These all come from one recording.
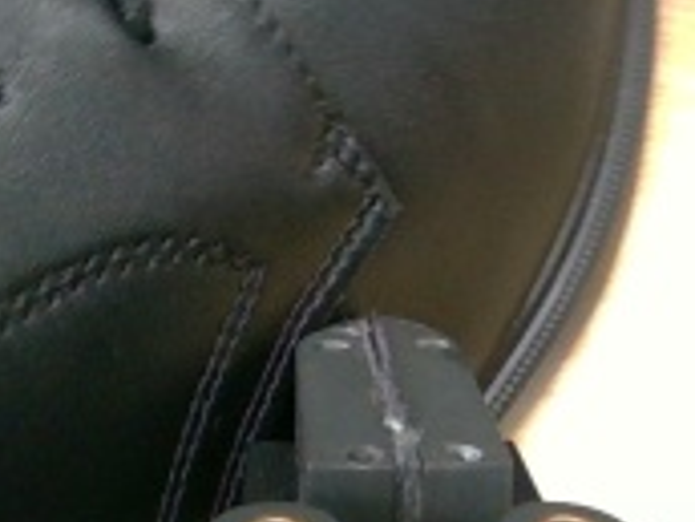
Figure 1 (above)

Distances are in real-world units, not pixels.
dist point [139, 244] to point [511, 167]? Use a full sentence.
Point [511, 167] lies at a distance from point [139, 244] of about 6.2cm.
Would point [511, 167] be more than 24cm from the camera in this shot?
No
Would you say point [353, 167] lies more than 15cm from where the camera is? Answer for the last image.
No
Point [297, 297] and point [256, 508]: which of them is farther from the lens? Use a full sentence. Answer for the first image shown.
Between point [256, 508] and point [297, 297], the one that lies farther from the camera is point [297, 297].
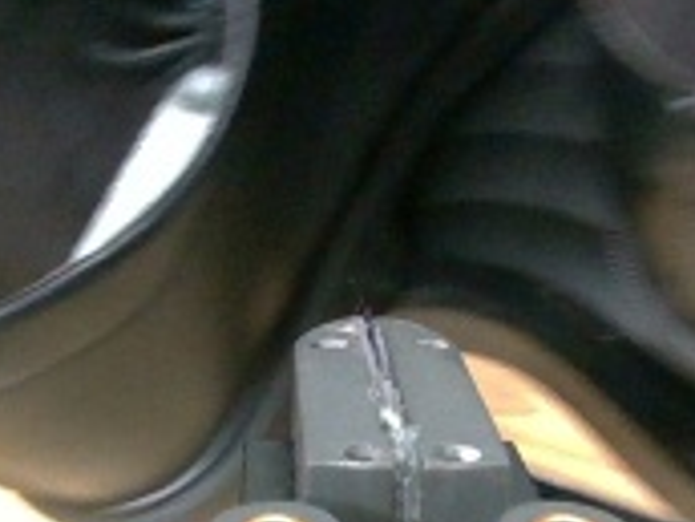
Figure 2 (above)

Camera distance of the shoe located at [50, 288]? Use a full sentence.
The estimated depth of the shoe located at [50, 288] from the camera is 13.4cm.
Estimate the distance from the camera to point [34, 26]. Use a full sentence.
From the lens, point [34, 26] is about 19.4cm away.
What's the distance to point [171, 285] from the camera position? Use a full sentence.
Along the camera's viewing axis, point [171, 285] is 14.8cm out.
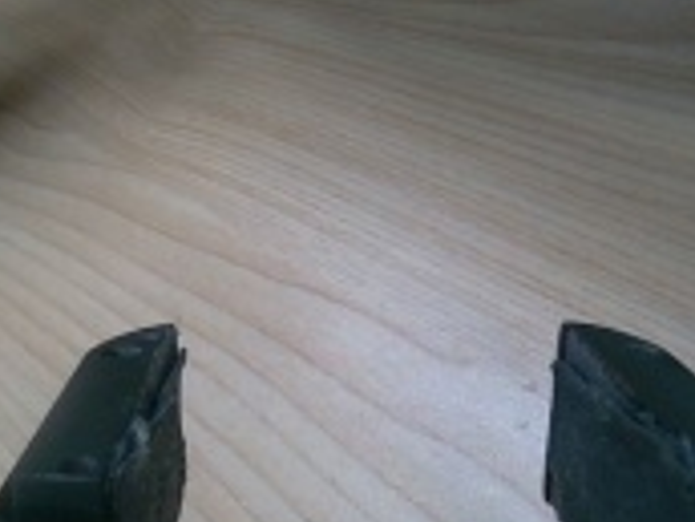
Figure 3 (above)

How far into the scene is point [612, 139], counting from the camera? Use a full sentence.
Point [612, 139] sits 19.0cm from the camera.
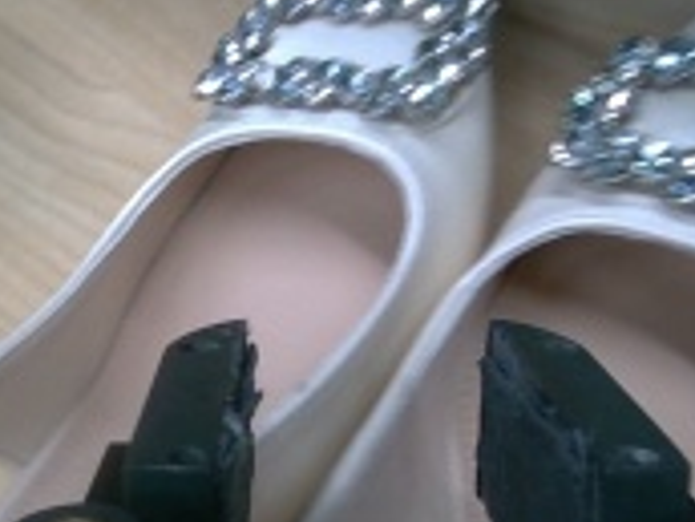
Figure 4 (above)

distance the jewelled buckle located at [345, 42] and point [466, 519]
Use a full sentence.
From the jewelled buckle located at [345, 42] to point [466, 519] it is 9.7cm.
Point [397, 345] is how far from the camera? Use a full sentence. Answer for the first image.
Seen from the camera, point [397, 345] lies at a depth of 9.9cm.
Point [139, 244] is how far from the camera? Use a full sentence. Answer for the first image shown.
The z-distance from the camera to point [139, 244] is 8.2cm.
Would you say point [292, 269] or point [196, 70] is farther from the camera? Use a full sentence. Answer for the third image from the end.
Comparing point [196, 70] and point [292, 269], the more distant object is point [196, 70].
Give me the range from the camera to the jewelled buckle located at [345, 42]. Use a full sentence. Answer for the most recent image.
By my estimate, the jewelled buckle located at [345, 42] is 17.9cm from the camera.
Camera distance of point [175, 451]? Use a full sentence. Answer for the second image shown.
Looking through the camera, point [175, 451] is about 16.3cm away.
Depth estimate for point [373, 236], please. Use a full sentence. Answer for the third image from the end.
Measured from the camera, point [373, 236] is 20.1cm away.
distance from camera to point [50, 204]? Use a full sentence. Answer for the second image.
By my estimate, point [50, 204] is 19.8cm from the camera.
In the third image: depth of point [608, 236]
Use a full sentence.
The camera's distance to point [608, 236] comes out to 17.7cm.
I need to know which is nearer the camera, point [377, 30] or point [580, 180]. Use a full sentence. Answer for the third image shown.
In the comparison between point [377, 30] and point [580, 180], the closer to the camera is point [580, 180].
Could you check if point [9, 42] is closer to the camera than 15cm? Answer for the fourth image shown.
No
